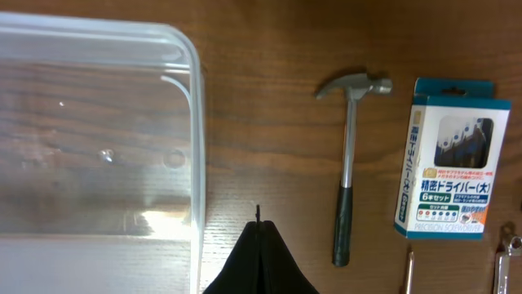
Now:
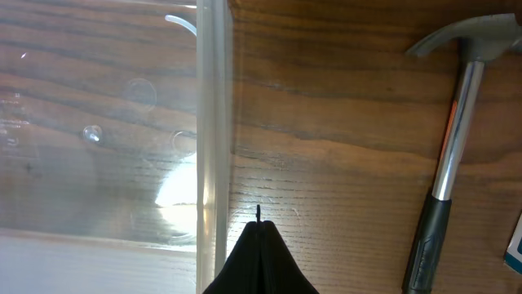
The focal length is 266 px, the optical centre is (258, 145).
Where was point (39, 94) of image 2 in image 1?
[69, 130]
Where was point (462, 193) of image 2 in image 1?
[361, 183]
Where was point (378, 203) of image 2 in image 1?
[308, 194]
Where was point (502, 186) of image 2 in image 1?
[384, 177]
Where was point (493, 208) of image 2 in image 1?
[381, 192]
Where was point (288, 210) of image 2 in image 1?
[247, 203]
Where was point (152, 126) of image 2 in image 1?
[151, 148]
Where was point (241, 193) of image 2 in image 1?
[214, 193]
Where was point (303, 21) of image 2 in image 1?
[249, 78]
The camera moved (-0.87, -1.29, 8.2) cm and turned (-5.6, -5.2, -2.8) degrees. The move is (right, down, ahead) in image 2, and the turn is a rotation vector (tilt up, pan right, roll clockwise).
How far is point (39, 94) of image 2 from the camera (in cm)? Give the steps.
Same point in image 1: (69, 130)
Lens distortion: small
Corrected for the turn = (69, 130) rotated by (5.6, 5.2, 2.8) degrees = (103, 97)
Parallax in x = 103 - 39 = 64 px
Pixels from centre = 103 - 258 = -155 px
Depth = (focal length * move right - pixels from centre * move ahead) / parallax = (266 * (-0.87) - (-155) * 8.2) / 64 = (-231.42 - (-1271)) / 64 = 1039.58 / 64 = 16.2 cm
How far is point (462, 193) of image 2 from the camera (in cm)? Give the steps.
Same point in image 1: (361, 183)
Lens distortion: small
Corrected for the turn = (361, 183) rotated by (5.6, 5.2, 2.8) degrees = (387, 163)
Parallax in x = 387 - 462 = -75 px
Pixels from centre = 387 - 258 = 129 px
Depth = (focal length * move right - pixels from centre * move ahead) / parallax = (266 * (-0.87) - 129 * 8.2) / (-75) = (-231.42 - 1057.8) / (-75) = -1289.22 / (-75) = 17.2 cm
